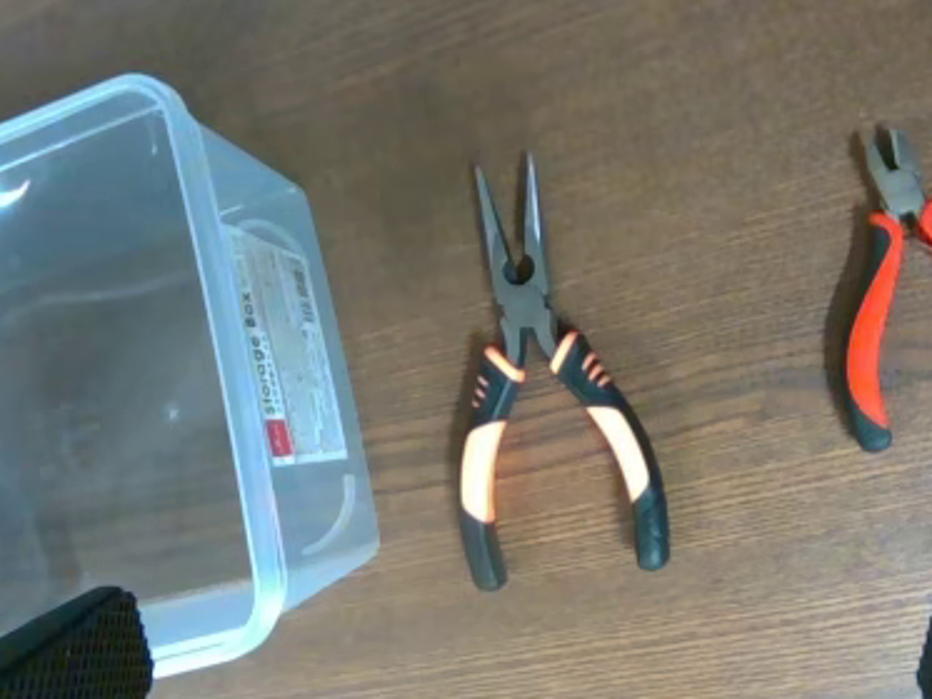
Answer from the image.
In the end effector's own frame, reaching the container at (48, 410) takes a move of 22.8 cm left, 11.7 cm down and 25.6 cm forward.
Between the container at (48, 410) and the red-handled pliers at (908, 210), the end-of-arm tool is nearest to the red-handled pliers.
